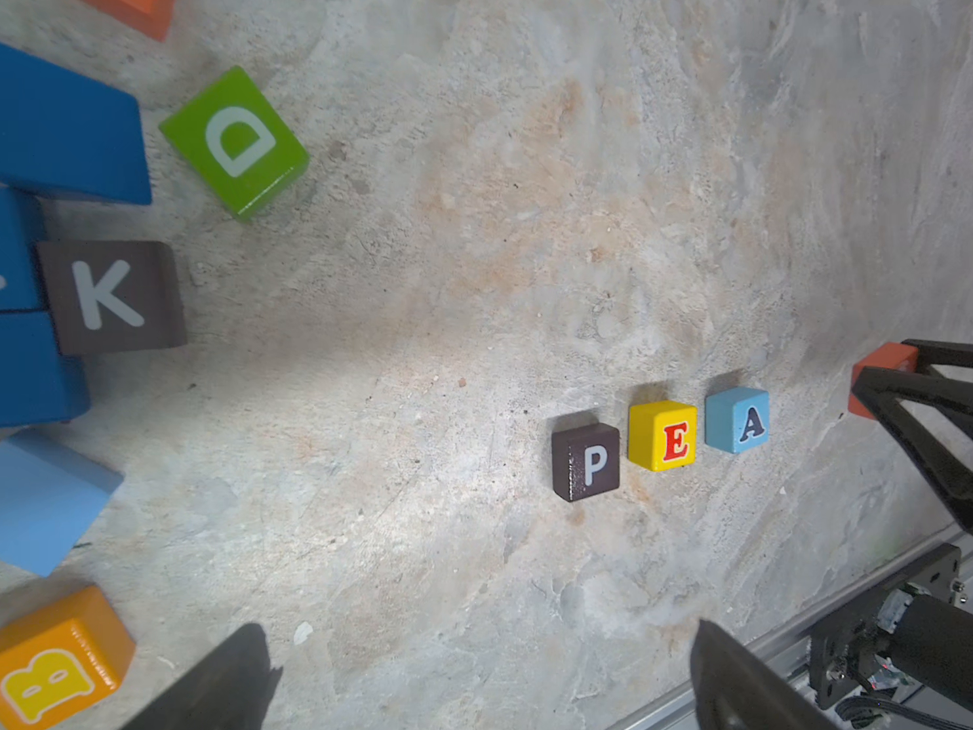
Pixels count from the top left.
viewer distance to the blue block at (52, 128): 4.5 inches
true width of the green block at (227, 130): 1.1 inches
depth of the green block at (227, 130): 5.1 inches
